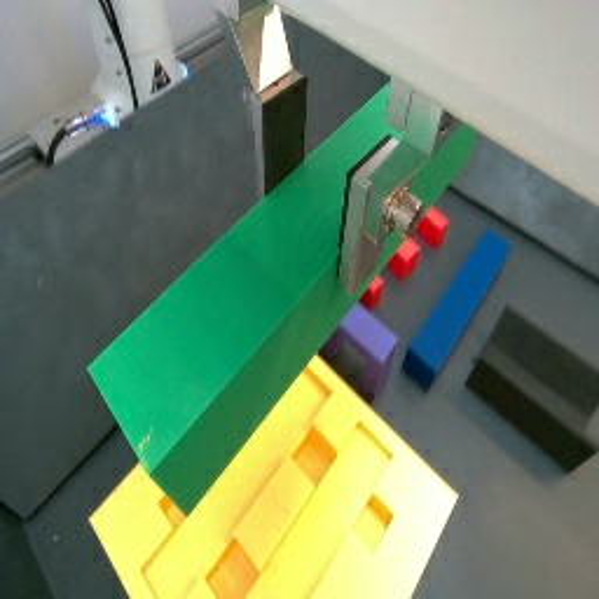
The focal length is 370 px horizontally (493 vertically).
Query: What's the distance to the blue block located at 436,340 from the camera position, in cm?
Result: 42cm
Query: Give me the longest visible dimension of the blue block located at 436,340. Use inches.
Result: 8in
